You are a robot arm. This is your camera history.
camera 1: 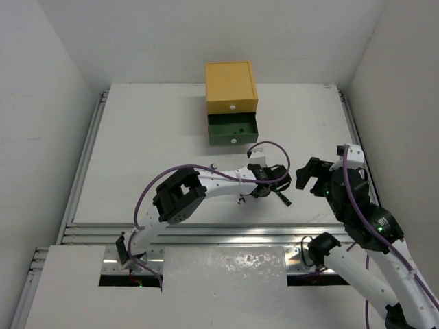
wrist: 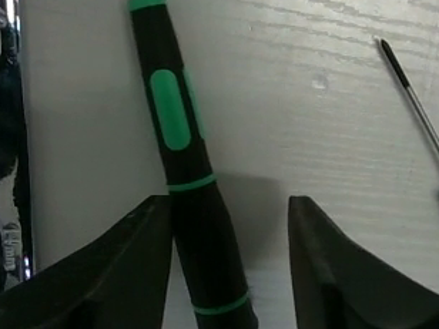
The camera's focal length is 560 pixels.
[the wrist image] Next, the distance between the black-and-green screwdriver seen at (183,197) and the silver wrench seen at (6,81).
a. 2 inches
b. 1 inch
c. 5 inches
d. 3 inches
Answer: a
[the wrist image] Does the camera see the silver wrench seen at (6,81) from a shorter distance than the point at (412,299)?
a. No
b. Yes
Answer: a
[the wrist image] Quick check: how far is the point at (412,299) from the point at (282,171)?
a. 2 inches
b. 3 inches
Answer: b
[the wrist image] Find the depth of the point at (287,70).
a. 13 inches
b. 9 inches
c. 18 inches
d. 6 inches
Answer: d
